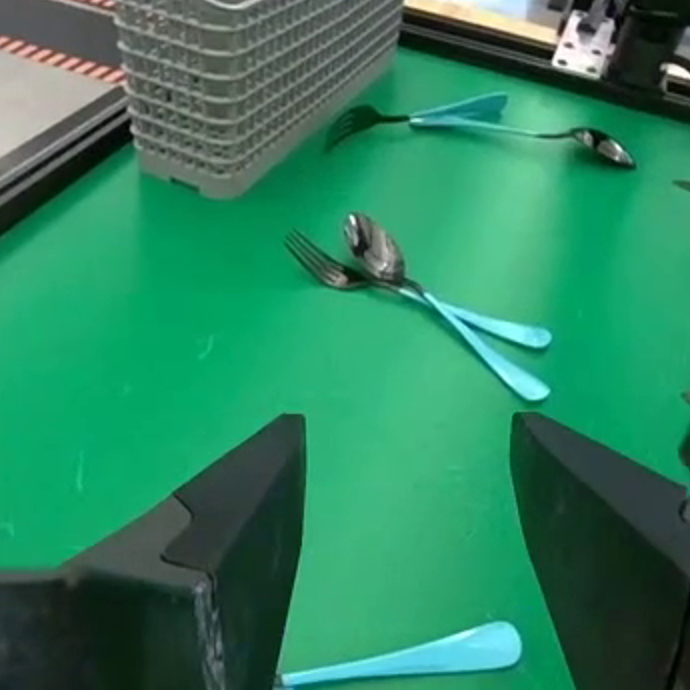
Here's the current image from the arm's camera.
(1) Which of the dark fork at (335, 273) or the light-blue handle at (485, 649) would come nearer the other if slid leftward in the camera's view?
Options: the light-blue handle | the dark fork
Solution: the light-blue handle
(2) If the image is rotated 180 degrees, which side of the light-blue handle at (485, 649) does the dark fork at (335, 273) end up on: left or right?
Options: left | right
Solution: right
(3) Pulled directly away from the camera, would the light-blue handle at (485, 649) lead the way ahead of the dark fork at (335, 273)?
Options: yes | no
Solution: no
